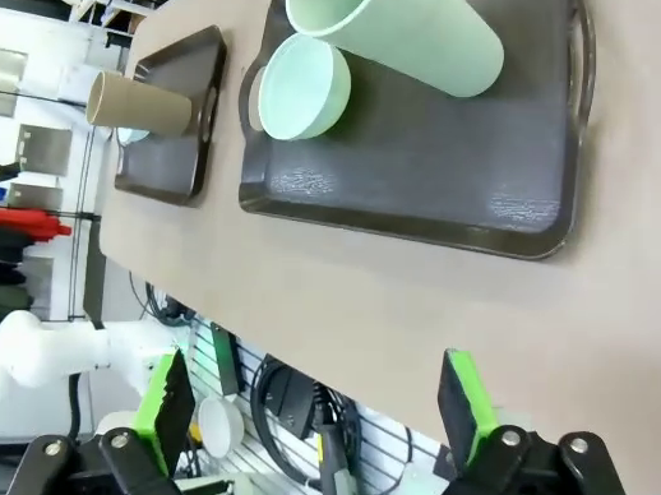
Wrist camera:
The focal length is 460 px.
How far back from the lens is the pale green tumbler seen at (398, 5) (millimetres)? about 232 millimetres
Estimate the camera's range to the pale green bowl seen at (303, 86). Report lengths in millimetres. about 440 millimetres
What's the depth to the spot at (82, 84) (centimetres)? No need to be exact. about 355 centimetres
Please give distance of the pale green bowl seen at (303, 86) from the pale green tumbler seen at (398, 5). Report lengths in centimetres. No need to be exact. about 22 centimetres
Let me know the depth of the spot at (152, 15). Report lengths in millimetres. about 938 millimetres
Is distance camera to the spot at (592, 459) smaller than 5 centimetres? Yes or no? no
